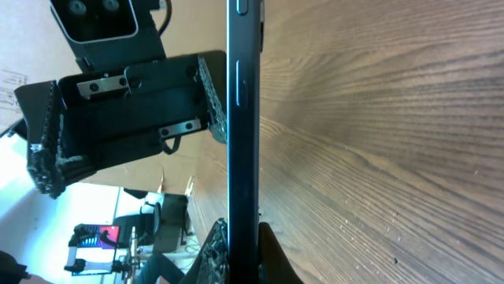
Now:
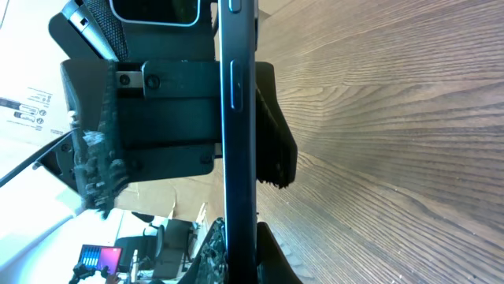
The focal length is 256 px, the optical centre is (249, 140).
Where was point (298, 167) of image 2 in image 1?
[269, 135]
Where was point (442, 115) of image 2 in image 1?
[383, 78]
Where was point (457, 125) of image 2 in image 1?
[394, 87]
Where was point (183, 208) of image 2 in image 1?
[171, 182]
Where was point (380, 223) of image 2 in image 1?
[333, 178]
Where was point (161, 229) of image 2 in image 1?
[157, 207]
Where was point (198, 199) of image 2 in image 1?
[185, 173]
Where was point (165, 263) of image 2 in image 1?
[164, 237]
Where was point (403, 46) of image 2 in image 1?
[356, 15]
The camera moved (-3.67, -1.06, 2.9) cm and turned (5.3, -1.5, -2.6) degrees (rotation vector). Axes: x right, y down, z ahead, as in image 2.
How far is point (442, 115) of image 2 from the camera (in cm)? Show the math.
Same point in image 1: (383, 78)
Lens distortion: small
Corrected for the turn = (383, 78) rotated by (-5.3, 1.5, 2.6) degrees = (391, 108)
Disparity in x = 391 - 442 = -51 px
Pixels from centre = 391 - 249 = 142 px
Depth = (focal length * move right - pixels from centre * move ahead) / disparity = (256 * (-3.67) - 142 * 2.9) / (-51) = (-939.52 - 411.8) / (-51) = -1351.32 / (-51) = 26.5 cm
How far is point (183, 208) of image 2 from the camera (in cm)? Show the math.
Same point in image 1: (171, 182)
Lens distortion: small
Corrected for the turn = (171, 182) rotated by (-5.3, 1.5, 2.6) degrees = (174, 203)
Disparity in x = 174 - 183 = -9 px, too small to triangulate
Depth ≈ 84.7 cm
